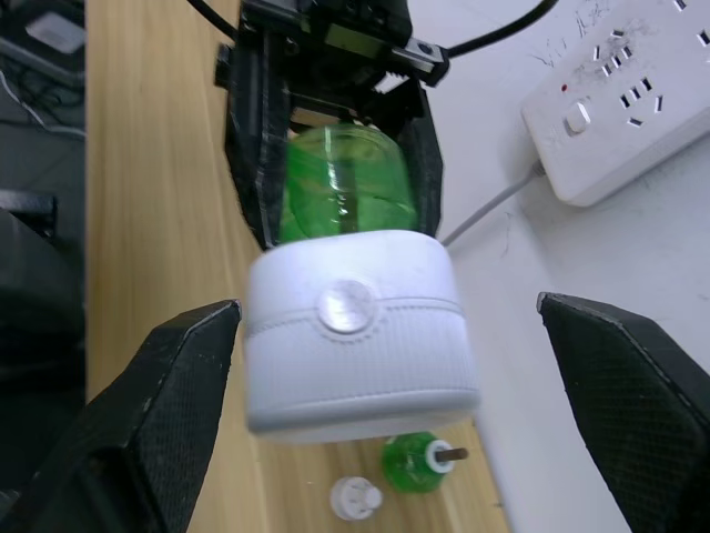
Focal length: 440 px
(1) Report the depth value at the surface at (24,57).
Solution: 40.1in
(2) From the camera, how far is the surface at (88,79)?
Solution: 14.7in
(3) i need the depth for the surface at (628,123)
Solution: 9.2in
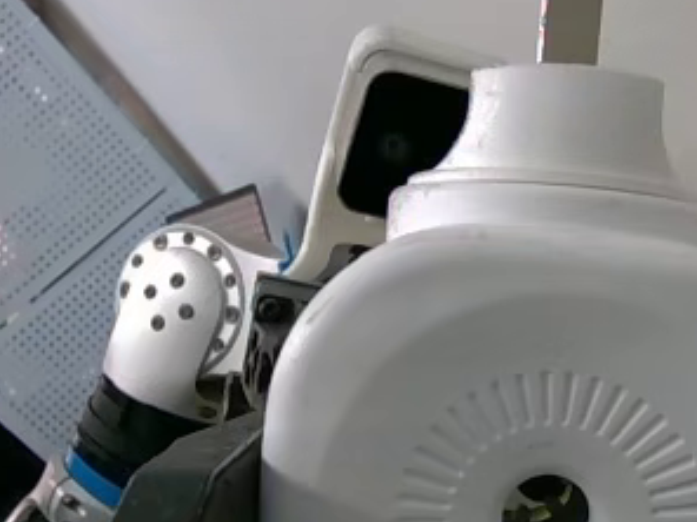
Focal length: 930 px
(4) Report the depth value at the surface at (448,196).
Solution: 3.7in
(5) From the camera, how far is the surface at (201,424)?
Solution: 14.0in
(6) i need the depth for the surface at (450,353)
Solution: 3.3in
